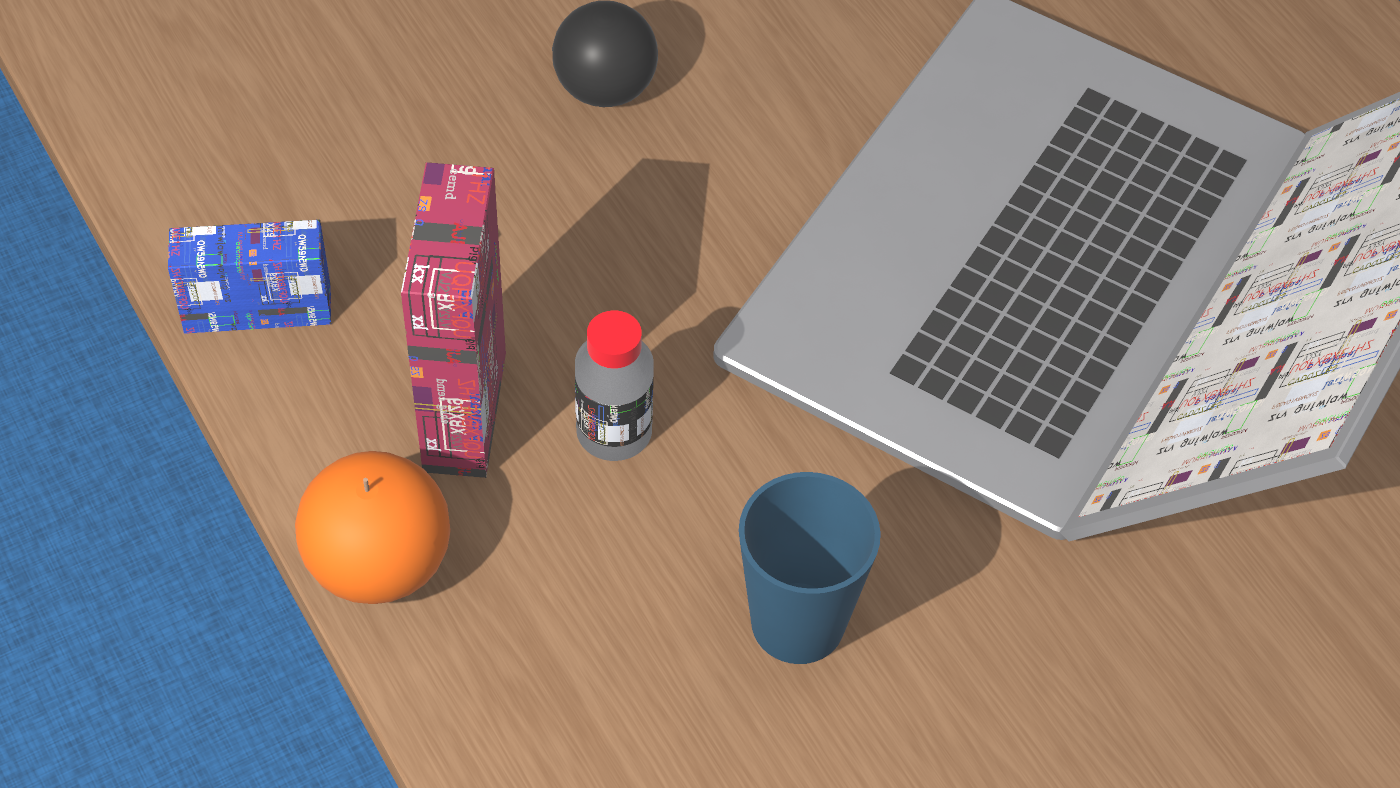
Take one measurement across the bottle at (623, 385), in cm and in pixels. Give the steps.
Real size ≈ 4.3 cm
Edges: (575, 385), (652, 385)
Size in pixels = 652 - 575 = 77 px
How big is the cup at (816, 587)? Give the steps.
Real size ≈ 10.5 cm
Edges: (801, 472), (826, 655)
Size in pixels = √((826 - 801)² + (655 - 472)²) = 185 px
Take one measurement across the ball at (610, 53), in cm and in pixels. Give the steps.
Real size ≈ 6.5 cm
Edges: (552, 53), (657, 53)
Size in pixels = 657 - 552 = 105 px
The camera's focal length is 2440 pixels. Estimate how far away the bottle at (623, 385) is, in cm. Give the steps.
Depth = focal length · real size / size in pixels = 2440 · 4.3 / 77 = 136.3 cm
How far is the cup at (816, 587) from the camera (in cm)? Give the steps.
Depth = focal length · real size / size in pixels = 2440 · 10.5 / 185 = 138.5 cm
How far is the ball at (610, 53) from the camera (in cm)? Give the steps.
Depth = focal length · real size / size in pixels = 2440 · 6.5 / 105 = 151.0 cm
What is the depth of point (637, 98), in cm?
155.7
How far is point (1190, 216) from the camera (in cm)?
149.9
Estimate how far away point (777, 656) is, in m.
1.328
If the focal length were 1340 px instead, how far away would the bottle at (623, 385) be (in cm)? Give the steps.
Depth = focal length · real size / size in pixels = 1340 · 4.3 / 77 = 74.8 cm
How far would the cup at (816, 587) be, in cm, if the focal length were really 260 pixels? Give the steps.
Depth = focal length · real size / size in pixels = 260 · 10.5 / 185 = 14.8 cm
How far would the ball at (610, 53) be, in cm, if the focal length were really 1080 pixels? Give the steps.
Depth = focal length · real size / size in pixels = 1080 · 6.5 / 105 = 66.9 cm
